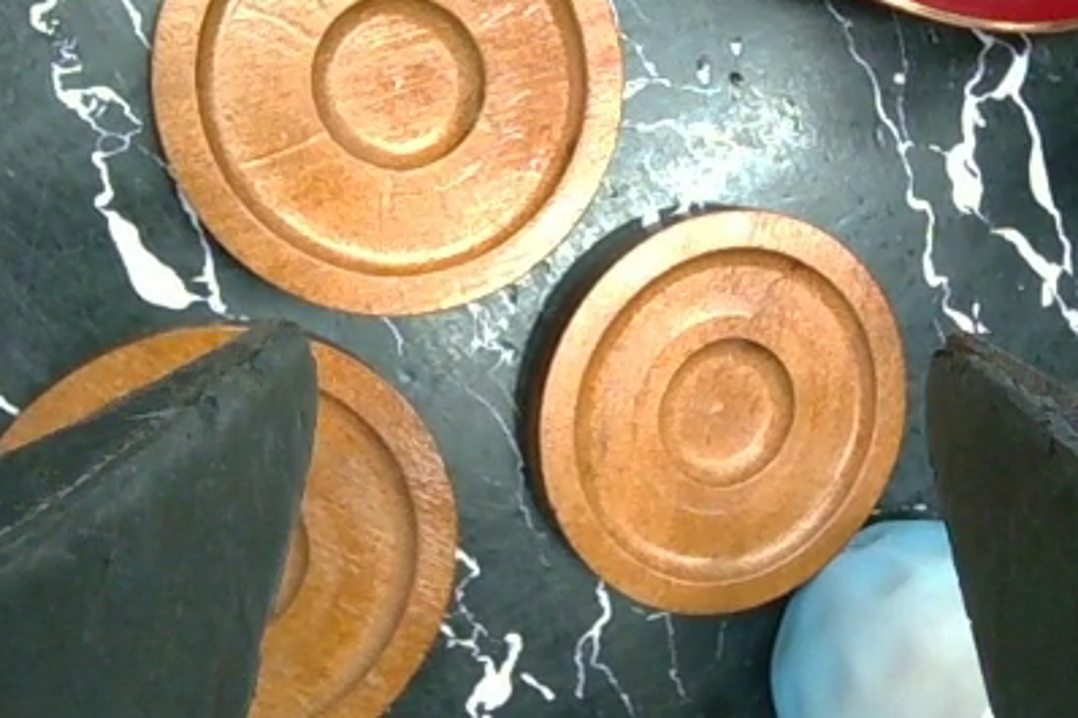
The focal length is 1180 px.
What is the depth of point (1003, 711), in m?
0.12
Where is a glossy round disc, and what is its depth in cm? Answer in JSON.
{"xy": [388, 55], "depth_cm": 27.4}
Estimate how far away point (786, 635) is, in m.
0.33
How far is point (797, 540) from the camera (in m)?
0.33
